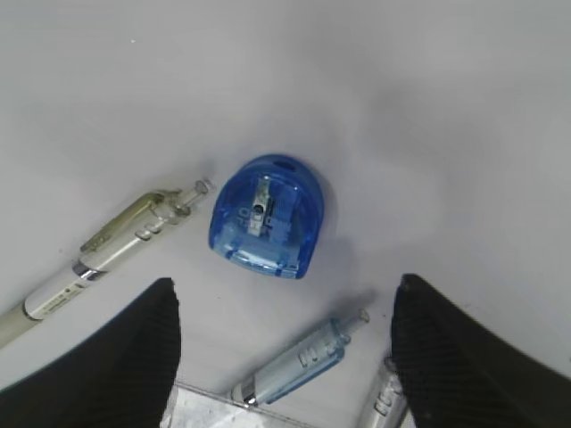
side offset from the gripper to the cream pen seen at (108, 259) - 66 millimetres left
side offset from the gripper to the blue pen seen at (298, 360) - 6 millimetres right
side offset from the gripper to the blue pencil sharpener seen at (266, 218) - 5 millimetres left
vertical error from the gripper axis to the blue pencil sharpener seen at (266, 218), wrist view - 6 millimetres up
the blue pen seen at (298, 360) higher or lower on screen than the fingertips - lower
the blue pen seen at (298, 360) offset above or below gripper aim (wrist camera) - 54 millimetres down
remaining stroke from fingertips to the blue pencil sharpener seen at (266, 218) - 32 millimetres
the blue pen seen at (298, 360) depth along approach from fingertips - 28 millimetres
